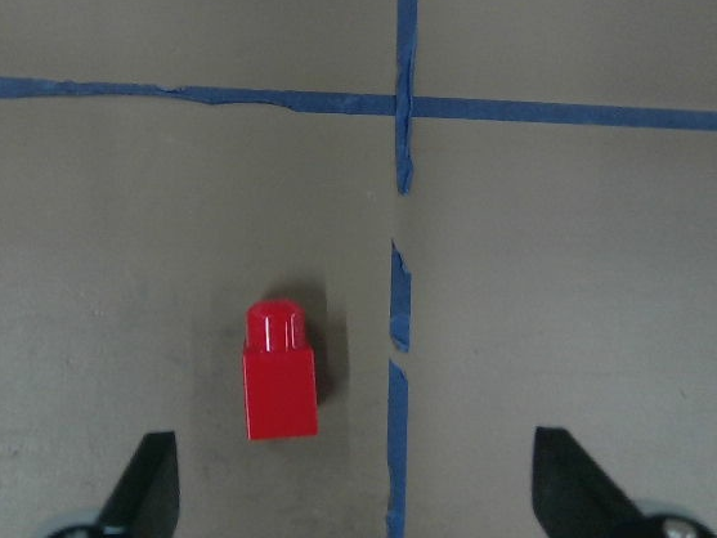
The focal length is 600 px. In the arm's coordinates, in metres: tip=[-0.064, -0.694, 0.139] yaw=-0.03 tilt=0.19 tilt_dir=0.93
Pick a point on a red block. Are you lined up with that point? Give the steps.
Red block: pixel (277, 354)
Spot straight below the gripper: (312, 373)
Gap right in the image ≈ -0.015 m
Gap up in the image ≈ 0.009 m
Image right, in the arm's axes = (cos(yaw), sin(yaw)) = (cos(-0.03), sin(-0.03)) = (1.000, -0.030)
Image up, in the arm's axes = (-sin(yaw), cos(yaw)) = (0.030, 1.000)
Move = gap right * image right + gap up * image up = -0.015 * (1.000, -0.030) + 0.009 * (0.030, 1.000) = (-0.015, 0.009) m
New position = tip + move = (-0.064, -0.694) + (-0.015, 0.009) = (-0.079, -0.685) m
Distance to move = sqrt((-0.015)^2 + 0.009^2) = 0.017 m
Lined up (within 0.02 m)? 0.017 < 0.02, so yes
